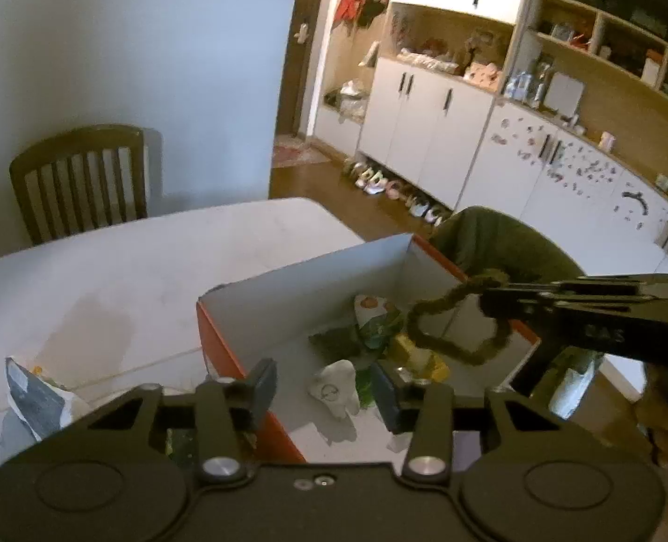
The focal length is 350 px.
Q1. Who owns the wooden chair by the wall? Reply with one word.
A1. Unknown

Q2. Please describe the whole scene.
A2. A black gripper is held over a table in a home, where an open box contains several small packets and scraps. Behind the table are a wooden chair, a pale wall and a row of white cabinets with dark handles. Shoes are lined up on the floor below some of the cabinets, and various items sit on the shelves above.

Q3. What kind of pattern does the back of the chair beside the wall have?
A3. Upright wooden slats

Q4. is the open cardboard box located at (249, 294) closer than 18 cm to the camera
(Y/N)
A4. N

